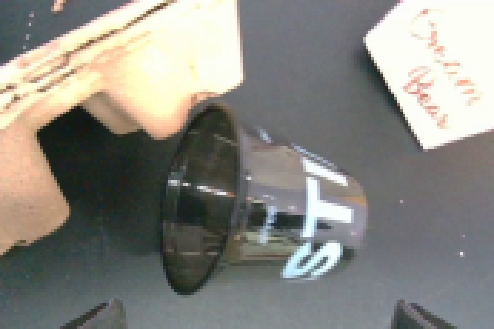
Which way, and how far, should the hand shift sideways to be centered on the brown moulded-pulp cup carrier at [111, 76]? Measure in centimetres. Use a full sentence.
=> The TCP must translate sideways to align with the brown moulded-pulp cup carrier at [111, 76], by 5.5cm to the left.
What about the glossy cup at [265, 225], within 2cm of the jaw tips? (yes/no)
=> no
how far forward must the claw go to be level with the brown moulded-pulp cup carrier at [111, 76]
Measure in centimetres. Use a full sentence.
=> Measured along the approach axis, the fingertips are short of the brown moulded-pulp cup carrier at [111, 76] by 5.8cm.
